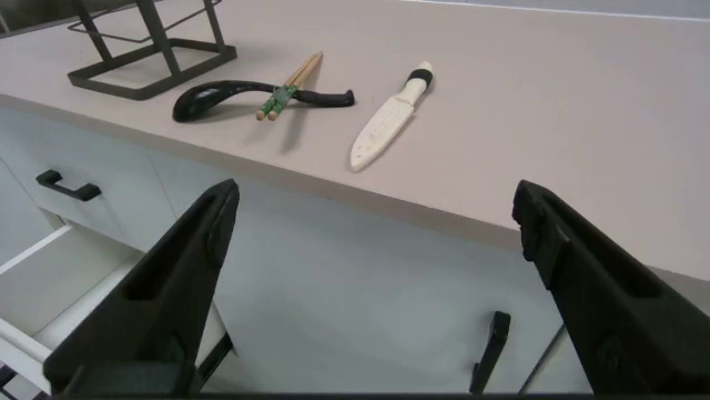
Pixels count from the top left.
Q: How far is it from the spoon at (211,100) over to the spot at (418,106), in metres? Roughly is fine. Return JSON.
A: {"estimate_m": 0.19}
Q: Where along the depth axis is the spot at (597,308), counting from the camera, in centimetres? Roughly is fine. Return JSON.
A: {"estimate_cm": 8}
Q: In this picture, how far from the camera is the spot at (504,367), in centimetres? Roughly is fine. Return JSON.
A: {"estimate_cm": 34}
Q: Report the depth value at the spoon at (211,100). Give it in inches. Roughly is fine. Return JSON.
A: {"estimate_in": 13}
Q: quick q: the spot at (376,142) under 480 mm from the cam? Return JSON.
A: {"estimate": true}
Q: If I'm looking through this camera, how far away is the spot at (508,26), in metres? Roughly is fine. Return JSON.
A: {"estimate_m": 0.60}
